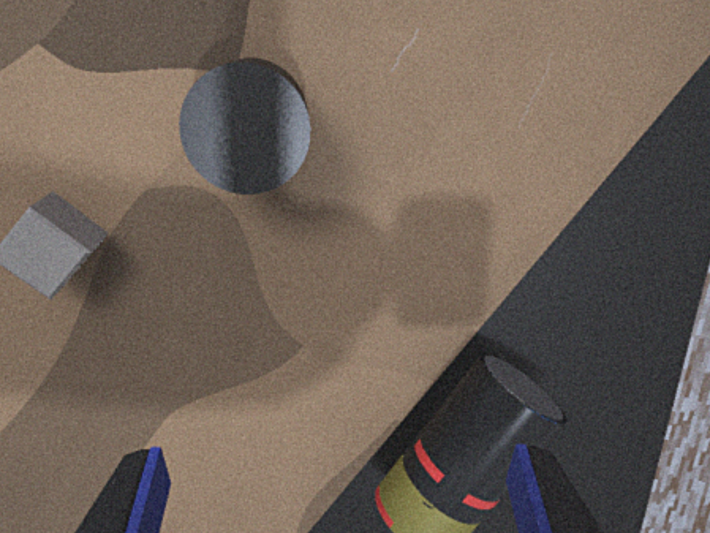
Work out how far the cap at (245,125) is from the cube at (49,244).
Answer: Approximately 6.4 cm.
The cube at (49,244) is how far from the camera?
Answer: Approximately 16.2 cm.
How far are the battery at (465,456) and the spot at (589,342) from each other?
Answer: Approximately 6.2 cm.
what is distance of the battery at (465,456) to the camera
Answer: Approximately 18.6 cm.
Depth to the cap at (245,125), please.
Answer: Approximately 14.5 cm.
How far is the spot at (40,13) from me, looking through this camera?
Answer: Approximately 16.0 cm.
